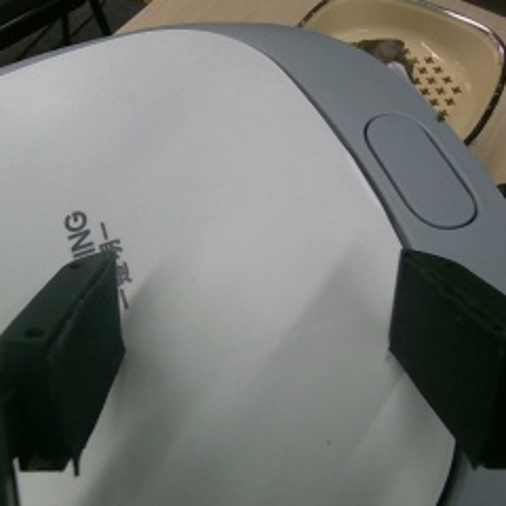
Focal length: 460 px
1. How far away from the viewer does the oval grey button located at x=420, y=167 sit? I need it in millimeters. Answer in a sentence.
The depth of the oval grey button located at x=420, y=167 is 129 millimeters.
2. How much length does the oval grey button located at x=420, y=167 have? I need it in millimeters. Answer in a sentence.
In real life, the oval grey button located at x=420, y=167 is about 39 millimeters long.
